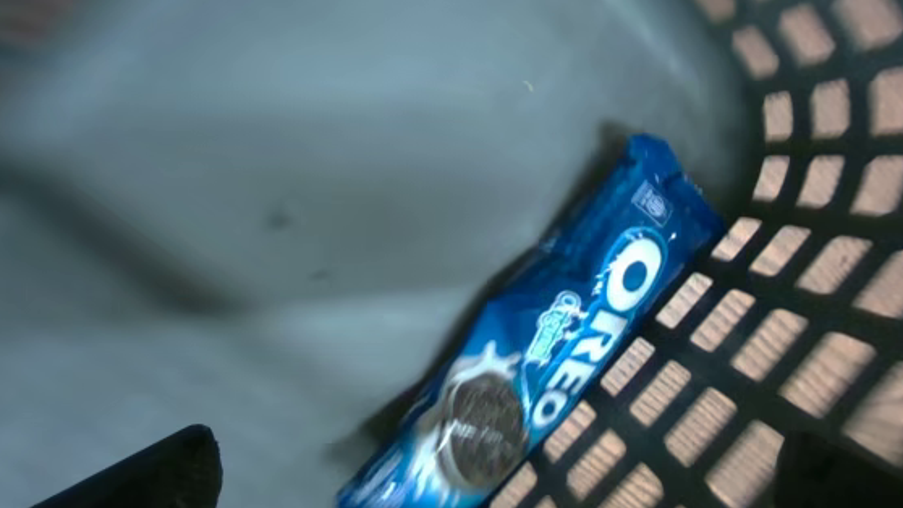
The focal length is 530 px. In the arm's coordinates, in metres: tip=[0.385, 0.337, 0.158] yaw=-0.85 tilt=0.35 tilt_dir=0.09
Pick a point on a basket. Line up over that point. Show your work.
Basket: pixel (860, 227)
Where the gripper would land: (419, 293)
Gap right in the picture ~ 0.147 m
Gap up in the picture ~ 0.034 m
Picture right, in the arm's axes = (cos(yaw), sin(yaw)) = (cos(-0.85), sin(-0.85)) = (0.660, -0.751)
Picture up, in the arm's axes = (-sin(yaw), cos(yaw)) = (0.751, 0.660)
Move = gap right * picture right + gap up * picture up = 0.147 * (0.660, -0.751) + 0.034 * (0.751, 0.660) = (0.123, -0.088) m
New position = tip + move = (0.385, 0.337) + (0.123, -0.088) = (0.508, 0.249) m
Distance to move = sqrt(0.123**2 + (-0.088)**2) = 0.151 m
Lined up already (within 0.02 m)? 0.151 >= 0.02, so no
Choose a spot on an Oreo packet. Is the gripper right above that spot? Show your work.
Oreo packet: pixel (554, 324)
Where the gripper would land: (419, 293)
Gap right in the picture ~ 0.051 m
Gap up in the picture ~ -0.007 m
Picture right, in the arm's axes = (cos(yaw), sin(yaw)) = (cos(-0.85), sin(-0.85)) = (0.660, -0.751)
Picture up, in the arm's axes = (-sin(yaw), cos(yaw)) = (0.751, 0.660)
Move = gap right * picture right + gap up * picture up = 0.051 * (0.660, -0.751) + (-0.007) * (0.751, 0.660) = (0.028, -0.043) m
New position = tip + move = (0.385, 0.337) + (0.028, -0.043) = (0.413, 0.294) m
Distance to move = sqrt(0.028**2 + (-0.043)**2) = 0.051 m
Lined up (within 0.02 m)? 0.051 >= 0.02, so no
